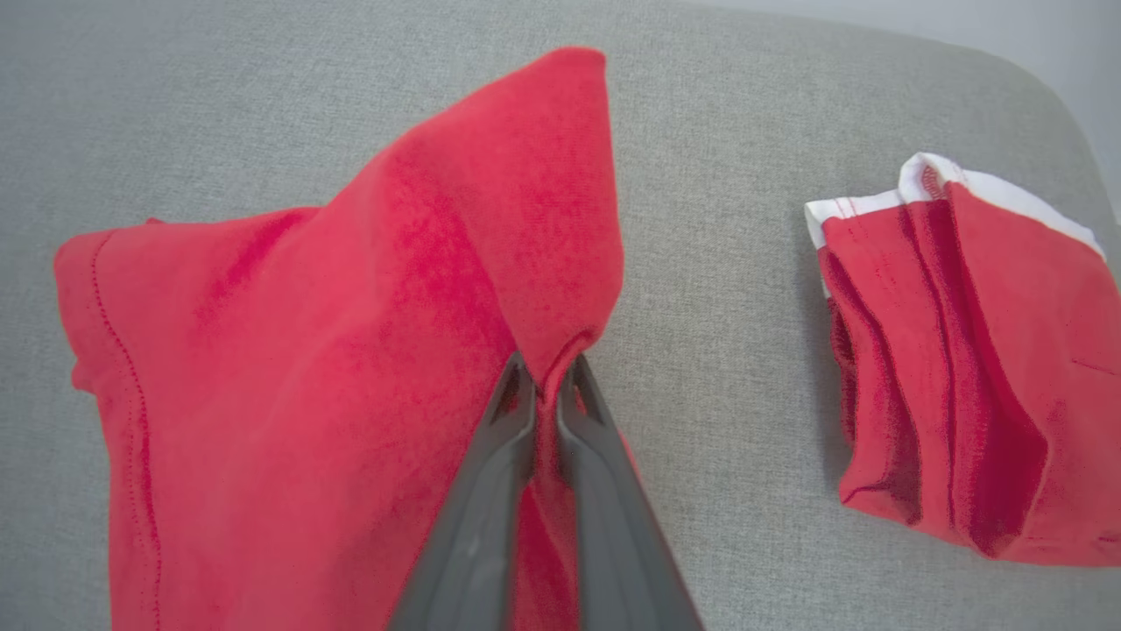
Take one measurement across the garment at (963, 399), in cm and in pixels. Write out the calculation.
True span ≈ 14.2 cm
Edge pixels: (963, 170), (963, 544)
Span in the image = 544 - 170 = 374 px
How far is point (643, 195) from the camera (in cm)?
21.3
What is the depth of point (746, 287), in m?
0.200
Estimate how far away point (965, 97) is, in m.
0.258
